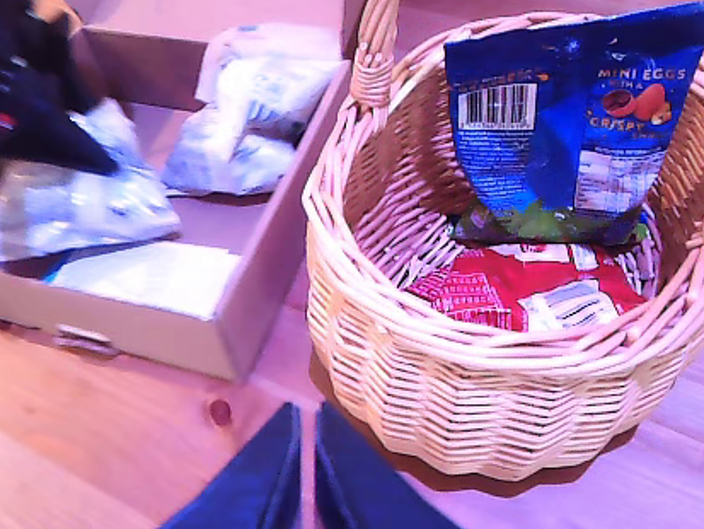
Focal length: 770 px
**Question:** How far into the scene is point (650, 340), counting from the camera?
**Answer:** 11.0 in

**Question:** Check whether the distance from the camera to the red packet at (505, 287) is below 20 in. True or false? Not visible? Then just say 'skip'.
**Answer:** true

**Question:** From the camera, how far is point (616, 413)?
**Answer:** 12.2 in

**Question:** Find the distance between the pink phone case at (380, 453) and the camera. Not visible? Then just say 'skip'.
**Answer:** skip

